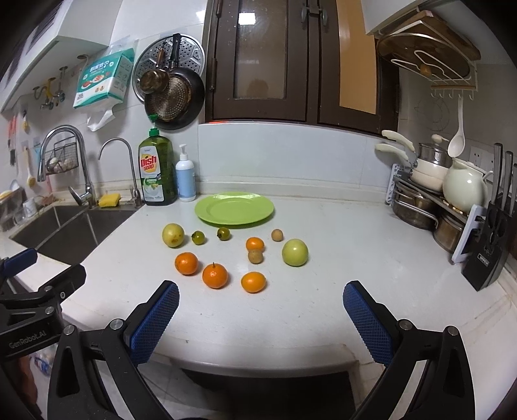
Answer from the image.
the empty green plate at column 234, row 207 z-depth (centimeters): 57.8
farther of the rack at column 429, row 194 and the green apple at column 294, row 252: rack
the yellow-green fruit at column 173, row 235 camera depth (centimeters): 37.5
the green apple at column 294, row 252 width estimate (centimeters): 4.9
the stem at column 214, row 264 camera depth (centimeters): 30.1
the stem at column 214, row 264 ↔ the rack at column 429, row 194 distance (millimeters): 635
